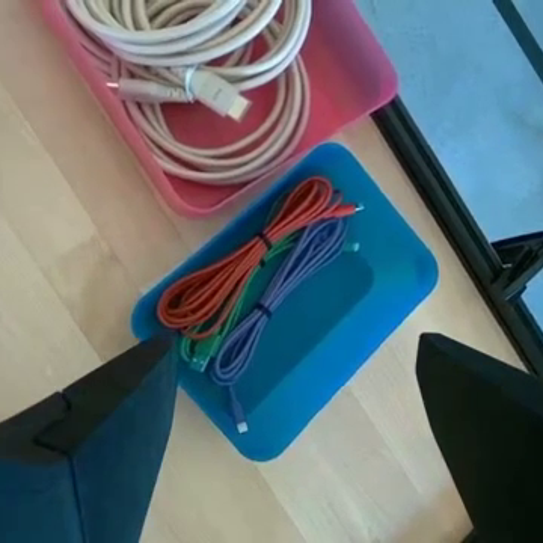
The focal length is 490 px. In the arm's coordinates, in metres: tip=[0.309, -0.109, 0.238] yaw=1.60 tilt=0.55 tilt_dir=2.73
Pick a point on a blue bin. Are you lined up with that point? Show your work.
Blue bin: at (344, 309)
Going straight down, the gripper lands at: (184, 341)
Error right in the picture ≈ 0.127 m
Error up in the picture ≈ 0.024 m
Picture right, in the arm's axes = (cos(yaw), sin(yaw)) = (cos(1.60), sin(1.60)) = (-0.029, 1.000)
Picture up, in the arm's axes = (-sin(yaw), cos(yaw)) = (-1.000, -0.029)
Move = error right × picture right + error up × picture up = 0.127 × (-0.029, 1.000) + 0.024 × (-1.000, -0.029) = (-0.028, 0.126) m
Target = tip + move = (0.309, -0.109) + (-0.028, 0.126) = (0.281, 0.017) m
Length of the move = √((-0.028)² + 0.126²) = 0.129 m
Lined up (within 0.02 m)? 0.129 ≥ 0.02, so no
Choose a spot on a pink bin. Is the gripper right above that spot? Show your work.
Pink bin: at (344, 58)
Going straight down, the gripper lands at: (184, 341)
Error right in the picture ≈ 0.115 m
Error up in the picture ≈ 0.219 m
Picture right, in the arm's axes = (cos(yaw), sin(yaw)) = (cos(1.60), sin(1.60)) = (-0.029, 1.000)
Picture up, in the arm's axes = (-sin(yaw), cos(yaw)) = (-1.000, -0.029)
Move = error right × picture right + error up × picture up = 0.115 × (-0.029, 1.000) + 0.219 × (-1.000, -0.029) = (-0.222, 0.109) m
Target = tip + move = (0.309, -0.109) + (-0.222, 0.109) = (0.087, 0.000) m
Length of the move = √((-0.222)² + 0.109²) = 0.247 m
Lined up (within 0.02 m)? 0.247 ≥ 0.02, so no
